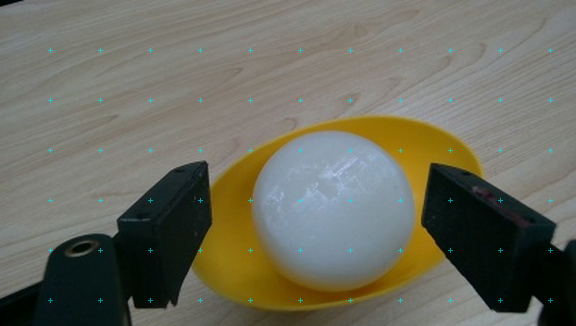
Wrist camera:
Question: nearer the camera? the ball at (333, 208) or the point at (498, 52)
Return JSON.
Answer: {"value": "ball at (333, 208)"}

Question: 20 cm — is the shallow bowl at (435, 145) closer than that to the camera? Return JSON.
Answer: {"value": true}

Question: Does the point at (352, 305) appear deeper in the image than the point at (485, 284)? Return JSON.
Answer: {"value": true}

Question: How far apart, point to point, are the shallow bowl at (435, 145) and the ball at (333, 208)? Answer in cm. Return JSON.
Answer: {"value_cm": 6.4}

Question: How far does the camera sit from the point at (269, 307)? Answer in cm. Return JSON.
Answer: {"value_cm": 10.4}

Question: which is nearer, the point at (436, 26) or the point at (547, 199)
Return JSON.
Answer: {"value": "point at (547, 199)"}

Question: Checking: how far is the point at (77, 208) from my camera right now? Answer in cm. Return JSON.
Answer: {"value_cm": 18.2}

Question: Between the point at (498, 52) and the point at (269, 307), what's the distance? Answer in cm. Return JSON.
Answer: {"value_cm": 25.5}

